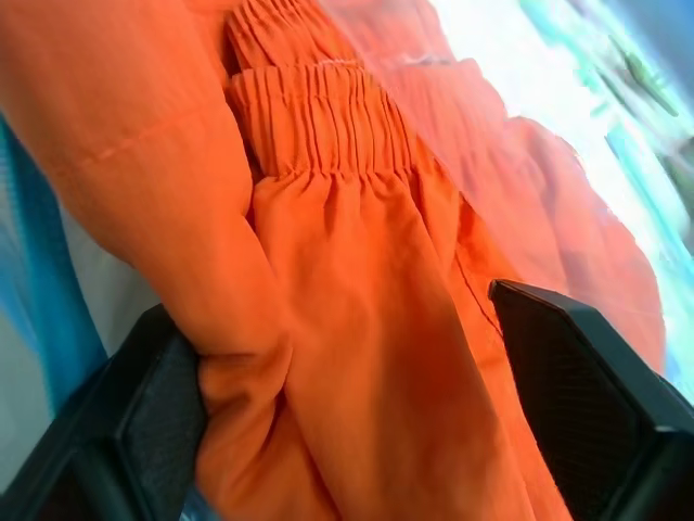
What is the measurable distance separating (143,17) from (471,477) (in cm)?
9.6

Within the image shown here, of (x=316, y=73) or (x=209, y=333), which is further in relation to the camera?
(x=316, y=73)

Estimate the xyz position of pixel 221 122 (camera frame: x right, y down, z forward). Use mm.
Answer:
(-20, -23, 73)

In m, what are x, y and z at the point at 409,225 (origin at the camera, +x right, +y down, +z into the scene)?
(0.018, -0.009, 0.110)

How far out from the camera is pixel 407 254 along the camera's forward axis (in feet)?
0.35

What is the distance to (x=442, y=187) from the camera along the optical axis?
0.13 meters

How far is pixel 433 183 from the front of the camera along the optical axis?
0.403 ft

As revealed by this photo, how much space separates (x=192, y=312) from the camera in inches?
2.58

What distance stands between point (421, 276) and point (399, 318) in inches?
0.52

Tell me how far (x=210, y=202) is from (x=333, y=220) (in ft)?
0.13

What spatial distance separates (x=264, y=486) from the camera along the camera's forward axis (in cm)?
7.6

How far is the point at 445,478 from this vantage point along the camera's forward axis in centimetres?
8.2

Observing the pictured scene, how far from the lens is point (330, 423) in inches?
3.14

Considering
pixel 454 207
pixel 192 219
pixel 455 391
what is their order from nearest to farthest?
pixel 192 219
pixel 455 391
pixel 454 207

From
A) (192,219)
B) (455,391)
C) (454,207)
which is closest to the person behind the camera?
(192,219)

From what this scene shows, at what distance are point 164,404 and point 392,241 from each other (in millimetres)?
63

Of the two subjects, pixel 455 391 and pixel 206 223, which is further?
pixel 455 391

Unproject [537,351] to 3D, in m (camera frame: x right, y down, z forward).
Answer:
(0.037, 0.017, 0.080)

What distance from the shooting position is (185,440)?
0.230 ft

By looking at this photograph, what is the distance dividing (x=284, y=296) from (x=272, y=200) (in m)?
0.02

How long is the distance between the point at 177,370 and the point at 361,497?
0.04 meters

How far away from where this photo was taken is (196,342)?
69 mm
